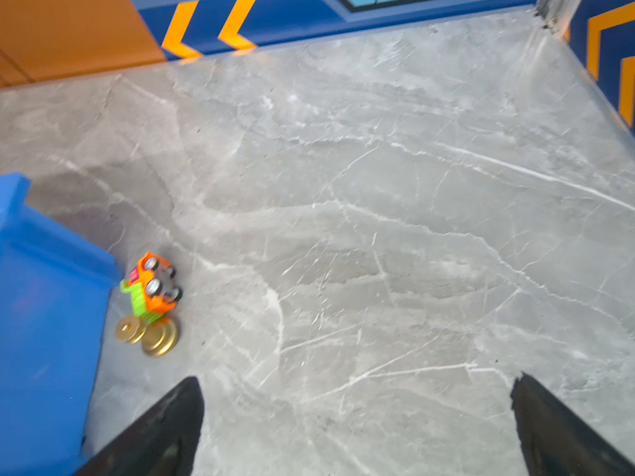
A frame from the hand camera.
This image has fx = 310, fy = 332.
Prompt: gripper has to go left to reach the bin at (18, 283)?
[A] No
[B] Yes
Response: [B] Yes

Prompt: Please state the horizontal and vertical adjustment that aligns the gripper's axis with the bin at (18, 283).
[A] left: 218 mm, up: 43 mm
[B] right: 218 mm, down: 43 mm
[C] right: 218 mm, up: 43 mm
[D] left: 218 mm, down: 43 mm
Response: [D] left: 218 mm, down: 43 mm

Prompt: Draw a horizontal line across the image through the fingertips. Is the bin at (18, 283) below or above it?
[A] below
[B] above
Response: [B] above

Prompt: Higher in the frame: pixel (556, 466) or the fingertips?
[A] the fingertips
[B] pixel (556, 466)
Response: [A] the fingertips

